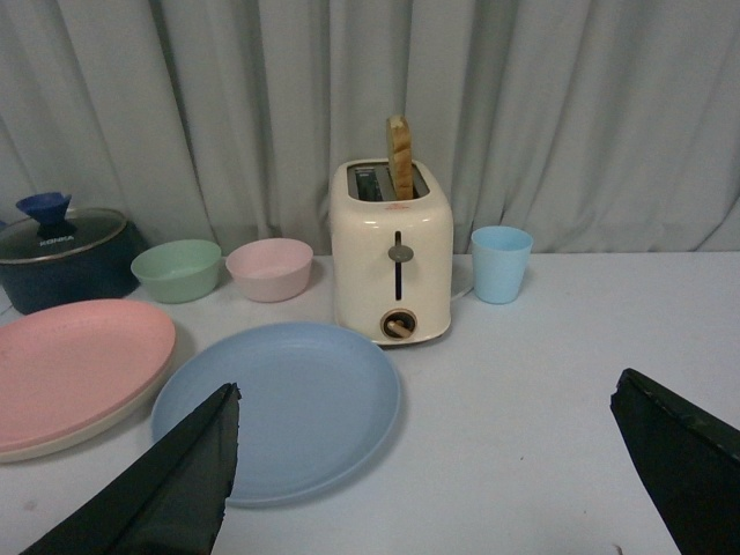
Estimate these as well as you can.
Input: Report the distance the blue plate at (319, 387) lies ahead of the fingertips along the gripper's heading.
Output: The blue plate at (319, 387): 27.7 centimeters.
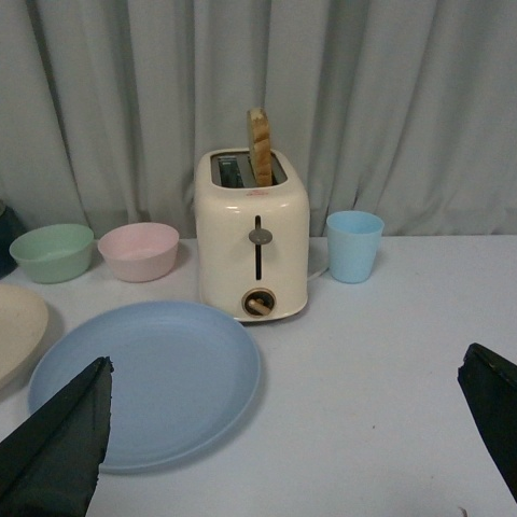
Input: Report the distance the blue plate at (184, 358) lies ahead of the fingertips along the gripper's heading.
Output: The blue plate at (184, 358): 28.3 centimeters.
